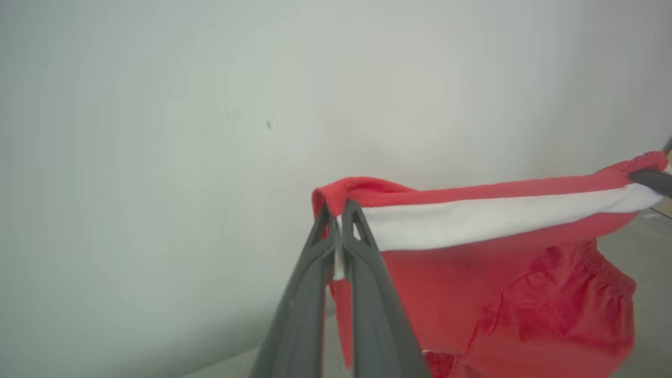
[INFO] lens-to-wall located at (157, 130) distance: 245 millimetres
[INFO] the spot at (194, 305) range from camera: 371 millimetres
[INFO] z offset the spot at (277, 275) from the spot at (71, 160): 182 millimetres
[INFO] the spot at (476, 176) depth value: 492 millimetres
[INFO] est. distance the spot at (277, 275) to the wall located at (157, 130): 264 millimetres
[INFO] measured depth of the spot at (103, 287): 301 millimetres
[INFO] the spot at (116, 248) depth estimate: 285 millimetres
